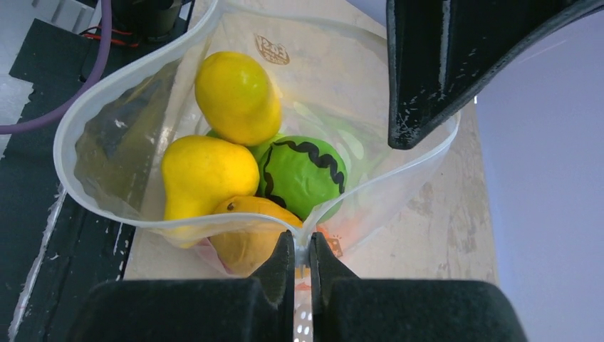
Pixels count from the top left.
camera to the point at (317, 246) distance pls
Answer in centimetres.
10.9
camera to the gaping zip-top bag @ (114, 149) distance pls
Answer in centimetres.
27.3
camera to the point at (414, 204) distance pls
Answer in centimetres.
55.9
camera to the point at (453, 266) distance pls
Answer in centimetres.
57.8
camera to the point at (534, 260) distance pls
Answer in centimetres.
64.3
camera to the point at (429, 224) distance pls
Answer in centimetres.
56.9
